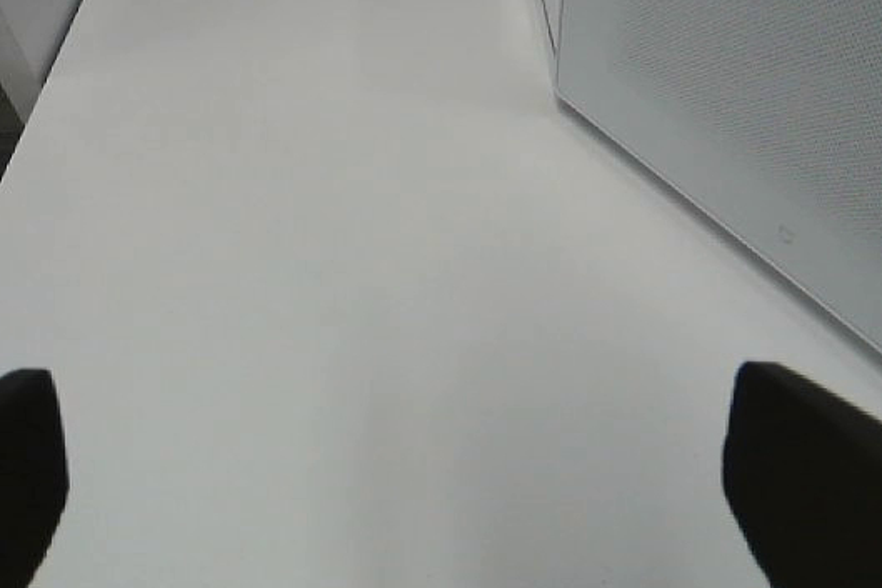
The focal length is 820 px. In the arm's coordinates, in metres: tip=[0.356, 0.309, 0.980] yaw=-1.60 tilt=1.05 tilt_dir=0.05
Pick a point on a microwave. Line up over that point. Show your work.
Microwave: pixel (752, 64)
Spot straight below the gripper: below the image
Error right in the image ≈ 0.146 m
Error up in the image ≈ 0.235 m
Image right, in the arm's axes = (cos(yaw), sin(yaw)) = (cos(-1.60), sin(-1.60)) = (-0.029, -1.000)
Image up, in the arm's axes = (-sin(yaw), cos(yaw)) = (1.000, -0.029)
Move = error right × image right + error up × image up = 0.146 × (-0.029, -1.000) + 0.235 × (1.000, -0.029) = (0.231, -0.153) m
New position = tip + move = (0.356, 0.309) + (0.231, -0.153) = (0.587, 0.156) m
Distance to move = √(0.231² + (-0.153)²) = 0.277 m
Already lined up (within 0.02 m)? 0.277 ≥ 0.02, so no
